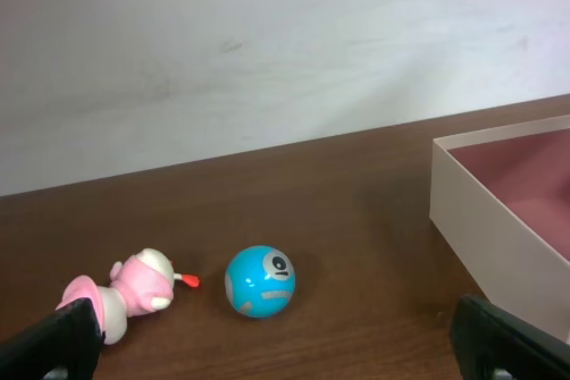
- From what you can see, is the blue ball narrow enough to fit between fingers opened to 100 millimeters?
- Yes
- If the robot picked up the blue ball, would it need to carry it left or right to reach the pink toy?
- Left
